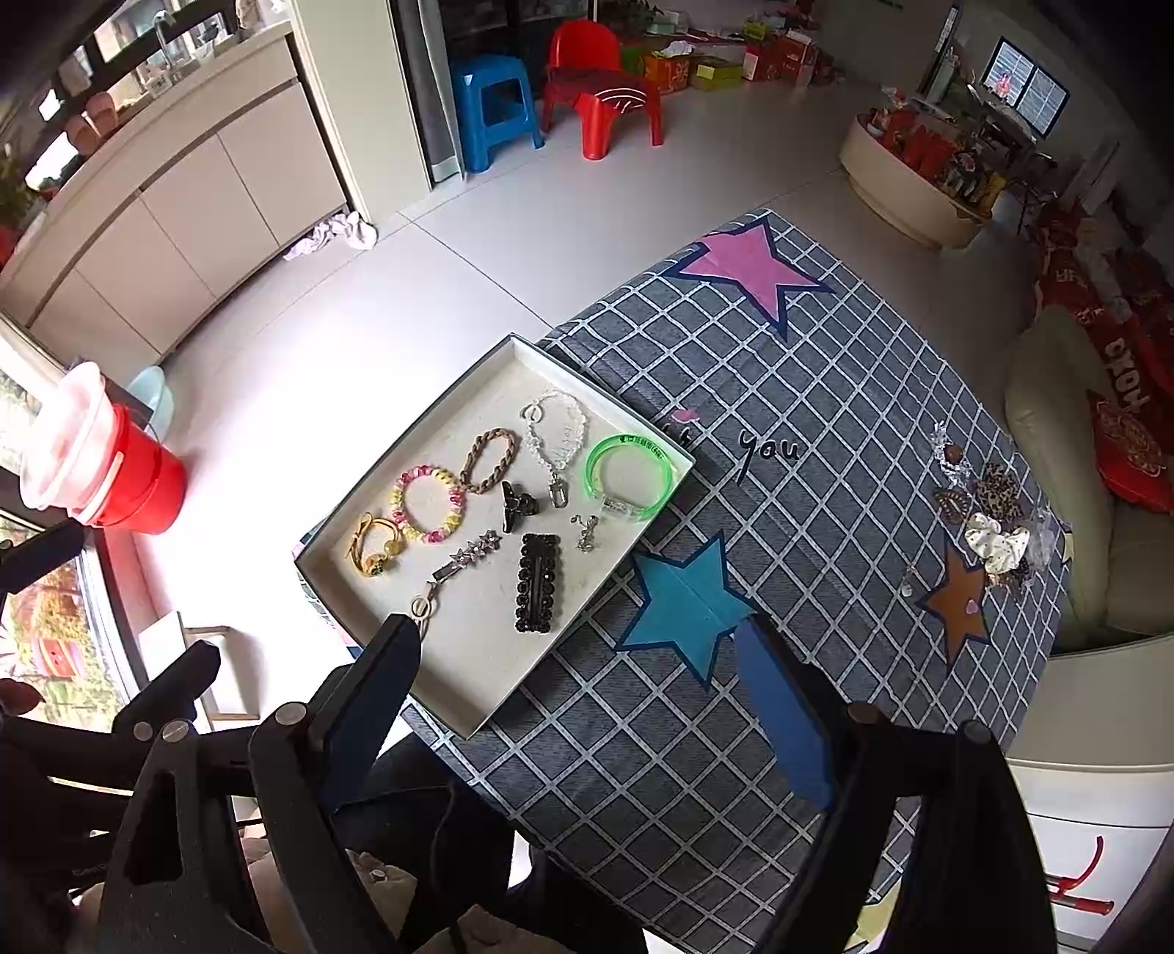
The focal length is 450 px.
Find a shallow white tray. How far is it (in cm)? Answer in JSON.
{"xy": [475, 654], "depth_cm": 34.2}
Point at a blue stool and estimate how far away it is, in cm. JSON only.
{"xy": [491, 120], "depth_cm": 121.0}
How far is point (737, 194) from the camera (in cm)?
133.9
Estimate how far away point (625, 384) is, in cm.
42.2
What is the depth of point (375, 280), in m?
1.165
